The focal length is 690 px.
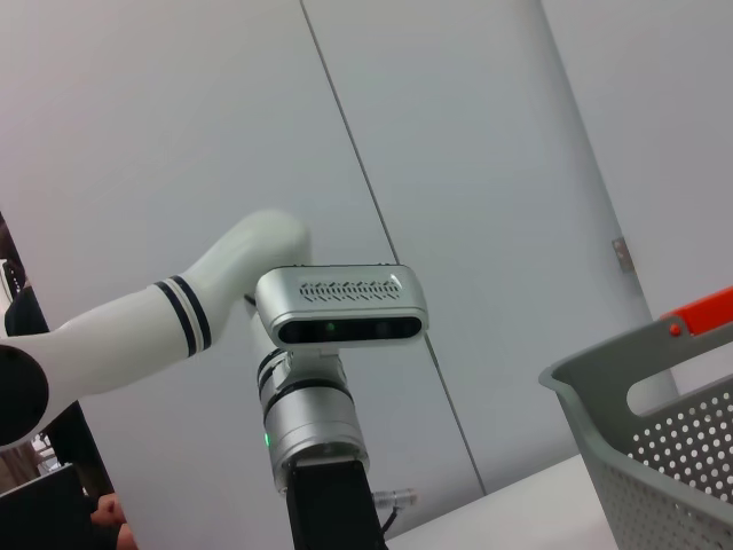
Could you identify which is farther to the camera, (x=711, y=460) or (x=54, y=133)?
(x=54, y=133)

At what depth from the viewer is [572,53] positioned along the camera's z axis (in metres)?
0.793

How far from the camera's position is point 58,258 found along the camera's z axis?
2.561 ft

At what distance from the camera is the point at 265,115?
0.787m

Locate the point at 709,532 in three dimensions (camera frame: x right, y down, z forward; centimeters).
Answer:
(15.8, 12.0, 32.9)

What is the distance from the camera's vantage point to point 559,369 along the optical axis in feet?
1.632

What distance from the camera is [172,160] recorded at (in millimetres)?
783

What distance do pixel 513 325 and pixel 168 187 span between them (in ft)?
1.433

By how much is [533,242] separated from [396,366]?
0.731 ft

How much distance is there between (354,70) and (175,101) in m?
0.203

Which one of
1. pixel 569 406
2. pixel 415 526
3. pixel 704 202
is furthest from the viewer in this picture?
pixel 415 526

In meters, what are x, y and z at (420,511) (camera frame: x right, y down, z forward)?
(0.057, 0.280, 0.838)

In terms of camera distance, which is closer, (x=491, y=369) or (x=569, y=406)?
(x=569, y=406)

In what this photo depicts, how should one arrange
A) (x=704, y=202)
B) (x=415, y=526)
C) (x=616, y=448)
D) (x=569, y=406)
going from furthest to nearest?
(x=415, y=526) → (x=704, y=202) → (x=616, y=448) → (x=569, y=406)

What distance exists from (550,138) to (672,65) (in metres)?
0.170

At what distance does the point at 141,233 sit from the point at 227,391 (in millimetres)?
205

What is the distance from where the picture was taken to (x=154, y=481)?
798 millimetres

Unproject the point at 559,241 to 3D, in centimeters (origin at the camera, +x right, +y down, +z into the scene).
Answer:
(22.6, -4.5, 84.5)

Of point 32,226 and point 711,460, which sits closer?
point 711,460

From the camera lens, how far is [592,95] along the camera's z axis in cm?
79.2

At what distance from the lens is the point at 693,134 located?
2.285 feet

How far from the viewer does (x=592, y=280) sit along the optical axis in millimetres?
853

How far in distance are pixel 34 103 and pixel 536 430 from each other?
69.0 centimetres
